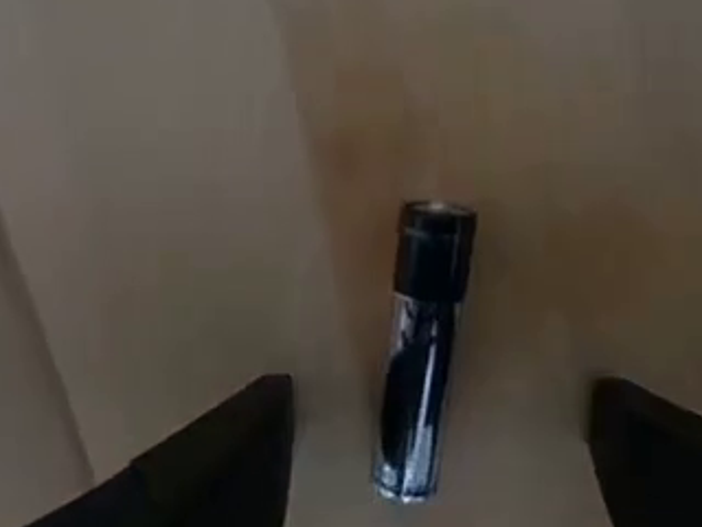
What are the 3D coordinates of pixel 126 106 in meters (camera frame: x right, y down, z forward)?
(-0.031, -0.022, 0.100)

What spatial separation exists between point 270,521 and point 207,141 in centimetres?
5.2

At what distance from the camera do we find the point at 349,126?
0.325 feet

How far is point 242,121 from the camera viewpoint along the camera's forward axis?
100 mm

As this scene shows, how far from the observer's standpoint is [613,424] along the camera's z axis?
95 millimetres

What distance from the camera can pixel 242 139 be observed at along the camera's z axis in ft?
0.329

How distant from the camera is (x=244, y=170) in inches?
3.98

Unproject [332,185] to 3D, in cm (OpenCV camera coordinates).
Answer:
(-0.3, -1.1, 10.1)

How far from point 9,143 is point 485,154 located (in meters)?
0.067

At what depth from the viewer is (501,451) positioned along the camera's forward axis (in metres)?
0.109

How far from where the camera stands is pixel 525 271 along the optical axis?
0.336 feet

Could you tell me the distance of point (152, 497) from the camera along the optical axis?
0.220ft

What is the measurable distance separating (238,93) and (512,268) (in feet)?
0.150

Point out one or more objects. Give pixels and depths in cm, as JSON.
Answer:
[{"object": "slim dark battery", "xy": [422, 348], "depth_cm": 10.0}]

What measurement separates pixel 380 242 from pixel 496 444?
0.037 m
